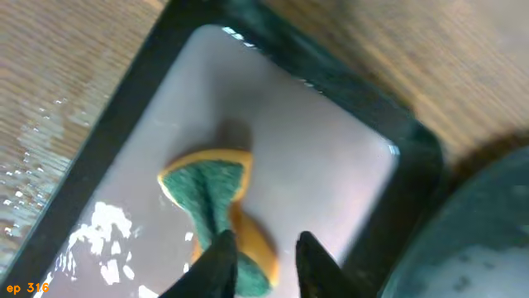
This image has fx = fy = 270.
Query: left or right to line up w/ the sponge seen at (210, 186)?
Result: left
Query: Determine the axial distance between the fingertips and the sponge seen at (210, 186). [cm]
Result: 6.4
